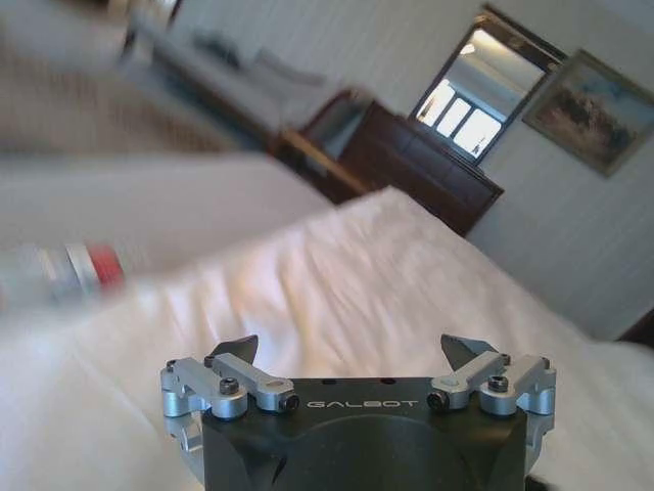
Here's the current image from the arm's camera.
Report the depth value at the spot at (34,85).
1.98 m

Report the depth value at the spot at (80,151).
1.73 m

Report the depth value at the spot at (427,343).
0.59 m

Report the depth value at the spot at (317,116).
2.82 m

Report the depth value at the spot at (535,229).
3.29 m

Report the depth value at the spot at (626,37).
2.86 m

